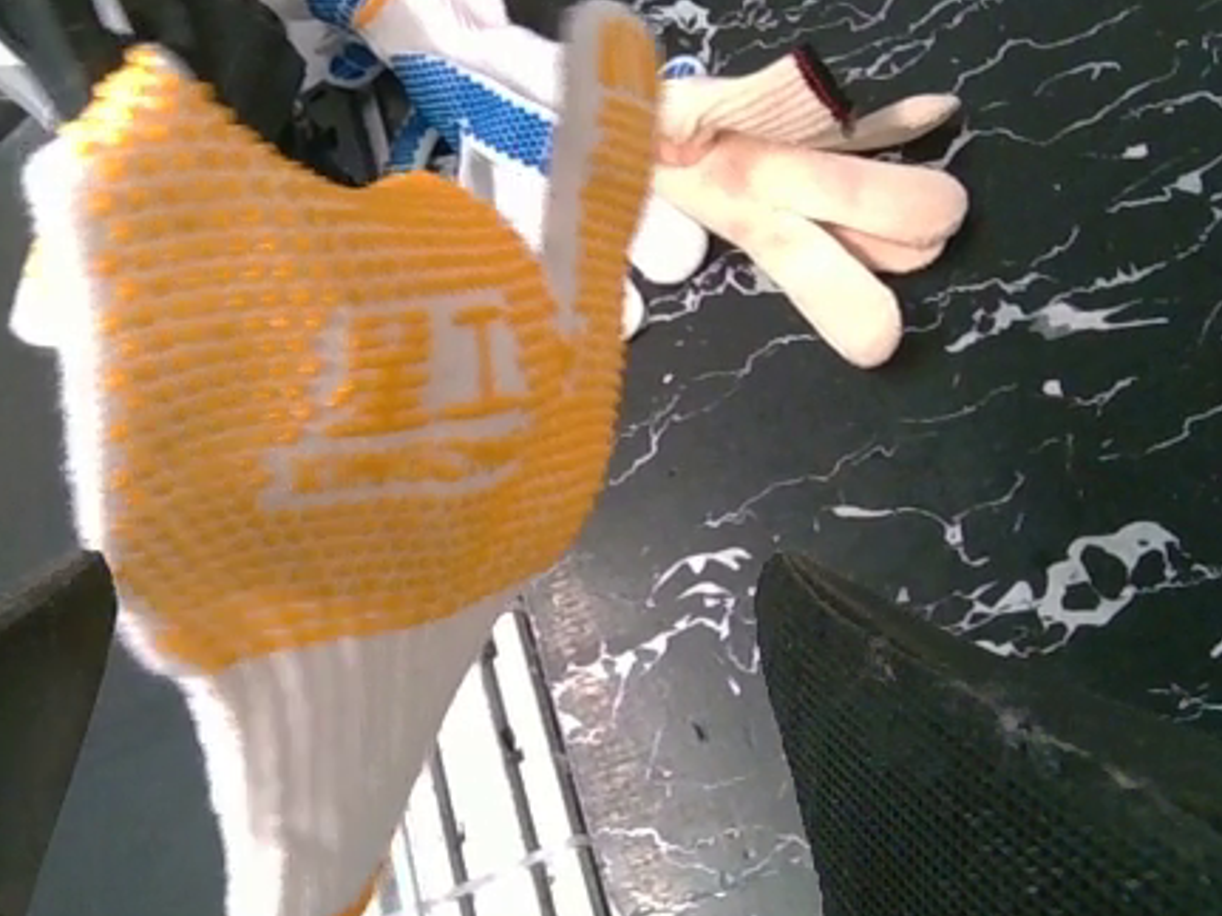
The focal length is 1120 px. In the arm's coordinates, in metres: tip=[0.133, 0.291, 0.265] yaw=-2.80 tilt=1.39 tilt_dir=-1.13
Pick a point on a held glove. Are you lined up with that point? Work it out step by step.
Held glove: at (352, 401)
Where the gripper would land if lowered vertically: (830, 833)
Gap right in the picture ≈ -0.003 m
Gap up in the picture ≈ 0.020 m
Picture right, in the arm's axes = (cos(yaw), sin(yaw)) = (cos(-2.80), sin(-2.80)) = (-0.942, -0.335)
Picture up, in the arm's axes = (-sin(yaw), cos(yaw)) = (0.335, -0.942)
Move = gap right × picture right + gap up × picture up = -0.003 × (-0.942, -0.335) + 0.020 × (0.335, -0.942) = (0.010, -0.018) m
Target = tip + move = (0.133, 0.291) + (0.010, -0.018) = (0.143, 0.273) m
Distance to move = √(0.010² + (-0.018)²) = 0.021 m
Lined up (within 0.02 m)? 0.021 ≥ 0.02, so no
